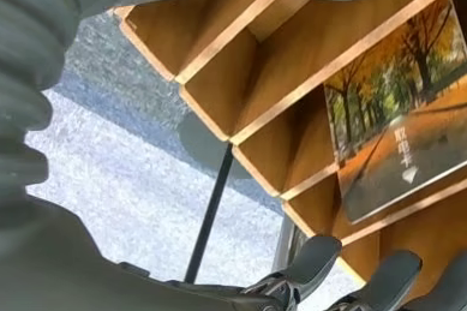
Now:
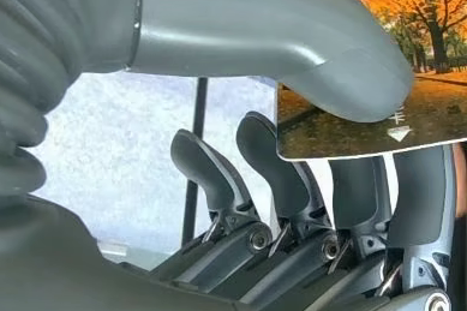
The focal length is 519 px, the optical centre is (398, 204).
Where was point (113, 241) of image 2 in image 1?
out of view
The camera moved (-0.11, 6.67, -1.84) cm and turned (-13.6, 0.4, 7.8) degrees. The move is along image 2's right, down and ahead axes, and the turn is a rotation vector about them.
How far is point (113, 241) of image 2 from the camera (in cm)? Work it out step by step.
In image 1: out of view, so can't triangulate
Depth: about 245.5 cm
